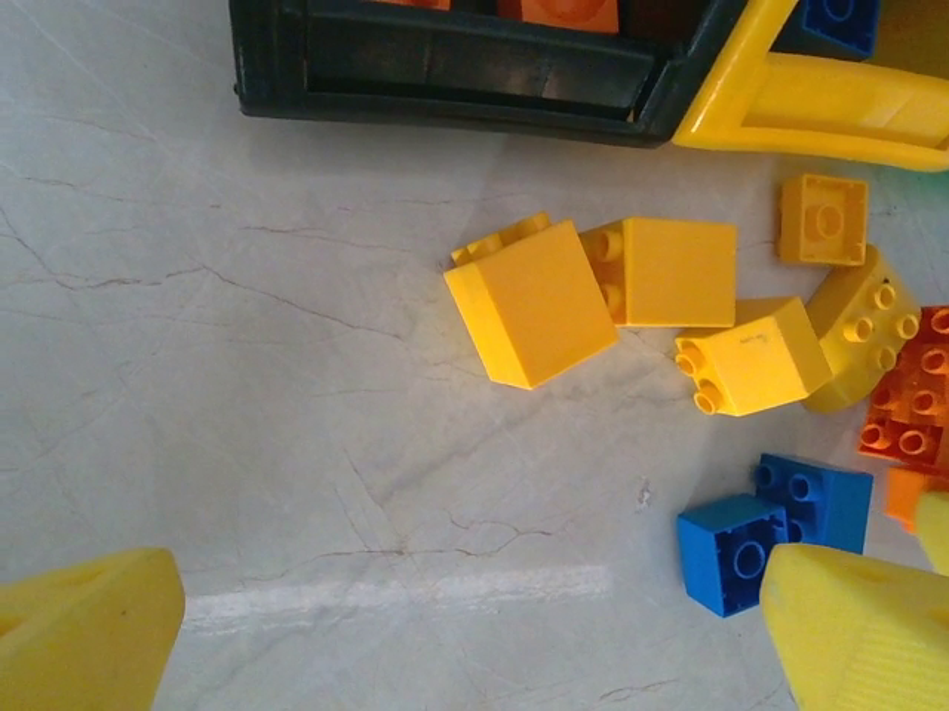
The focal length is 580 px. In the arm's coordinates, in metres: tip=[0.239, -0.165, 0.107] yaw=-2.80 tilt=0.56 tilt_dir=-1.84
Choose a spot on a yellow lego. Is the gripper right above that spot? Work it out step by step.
Yellow lego: at (752, 366)
Where the gripper would land: (369, 471)
Offset right in the picture ≈ 0.122 m
Offset up in the picture ≈ 0.030 m
Picture right, in the arm's axes = (cos(yaw), sin(yaw)) = (cos(-2.80), sin(-2.80)) = (-0.942, -0.335)
Picture up, in the arm's axes = (-sin(yaw), cos(yaw)) = (0.335, -0.942)
Move = offset right * picture right + offset up * picture up = 0.122 * (-0.942, -0.335) + 0.030 * (0.335, -0.942) = (-0.105, -0.069) m
Target = tip + move = (0.239, -0.165) + (-0.105, -0.069) = (0.134, -0.234) m
Distance to move = sqrt((-0.105)^2 + (-0.069)^2) = 0.126 m
Lined up (within 0.02 m)? 0.126 >= 0.02, so no
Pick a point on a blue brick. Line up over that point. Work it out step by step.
Blue brick: at (730, 536)
Where the gripper would land: (369, 471)
Offset right in the picture ≈ 0.118 m
Offset up in the picture ≈ -0.028 m
Picture right, in the arm's axes = (cos(yaw), sin(yaw)) = (cos(-2.80), sin(-2.80)) = (-0.942, -0.335)
Picture up, in the arm's axes = (-sin(yaw), cos(yaw)) = (0.335, -0.942)
Move = offset right * picture right + offset up * picture up = 0.118 * (-0.942, -0.335) + (-0.028) * (0.335, -0.942) = (-0.121, -0.013) m
Target = tip + move = (0.239, -0.165) + (-0.121, -0.013) = (0.118, -0.178) m
Distance to move = sqrt((-0.121)^2 + (-0.013)^2) = 0.122 m
Lined up before moving (within 0.02 m)? 0.122 >= 0.02, so no
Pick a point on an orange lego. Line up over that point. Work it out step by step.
Orange lego: at (825, 211)
Where the gripper would land: (369, 471)
Offset right in the picture ≈ 0.169 m
Offset up in the picture ≈ 0.087 m
Picture right, in the arm's axes = (cos(yaw), sin(yaw)) = (cos(-2.80), sin(-2.80)) = (-0.942, -0.335)
Picture up, in the arm's axes = (-sin(yaw), cos(yaw)) = (0.335, -0.942)
Move = offset right * picture right + offset up * picture up = 0.169 * (-0.942, -0.335) + 0.087 * (0.335, -0.942) = (-0.130, -0.139) m
Target = tip + move = (0.239, -0.165) + (-0.130, -0.139) = (0.109, -0.304) m
Distance to move = sqrt((-0.130)^2 + (-0.139)^2) = 0.190 m
Lined up before moving (within 0.02 m)? 0.190 >= 0.02, so no
